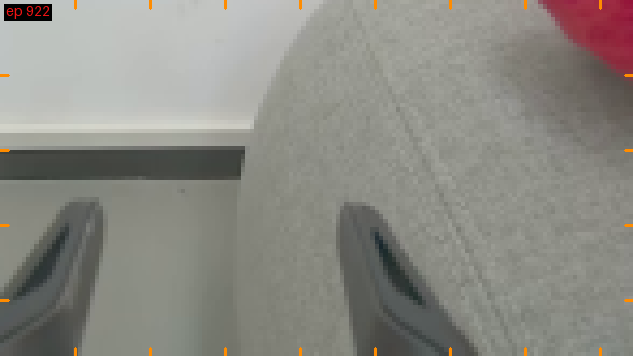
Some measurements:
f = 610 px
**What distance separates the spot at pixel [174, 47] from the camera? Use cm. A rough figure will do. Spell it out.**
fifty-four centimetres

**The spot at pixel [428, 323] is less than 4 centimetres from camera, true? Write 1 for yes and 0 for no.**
0

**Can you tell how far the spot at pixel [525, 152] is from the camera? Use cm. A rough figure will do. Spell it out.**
seventeen centimetres

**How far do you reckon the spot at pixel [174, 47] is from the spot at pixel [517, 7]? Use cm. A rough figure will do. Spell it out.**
thirty-nine centimetres

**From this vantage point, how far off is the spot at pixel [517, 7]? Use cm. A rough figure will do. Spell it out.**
twenty-two centimetres

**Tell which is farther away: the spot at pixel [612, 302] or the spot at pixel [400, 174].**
the spot at pixel [400, 174]

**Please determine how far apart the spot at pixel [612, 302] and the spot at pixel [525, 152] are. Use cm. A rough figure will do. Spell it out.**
five centimetres

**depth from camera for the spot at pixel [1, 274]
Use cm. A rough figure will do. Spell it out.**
fifty-one centimetres

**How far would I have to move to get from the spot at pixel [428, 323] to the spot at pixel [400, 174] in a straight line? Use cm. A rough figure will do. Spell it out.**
ten centimetres

